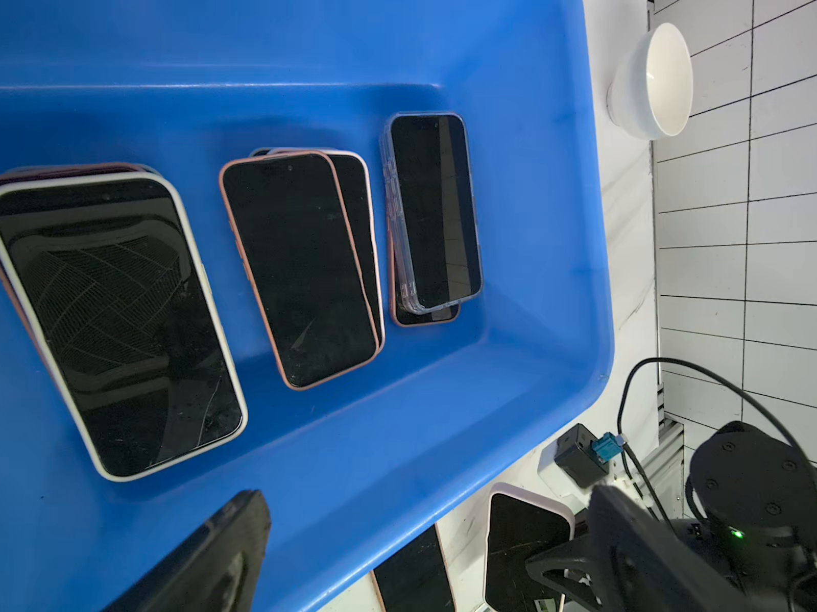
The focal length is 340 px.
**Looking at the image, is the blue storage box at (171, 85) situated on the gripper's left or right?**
Left

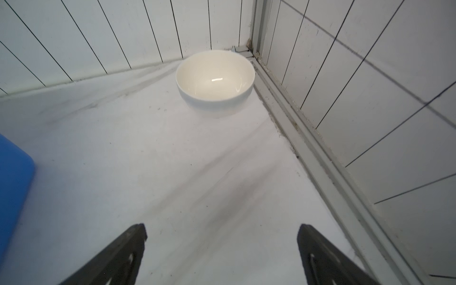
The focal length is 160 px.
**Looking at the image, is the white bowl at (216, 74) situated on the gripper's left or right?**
Left

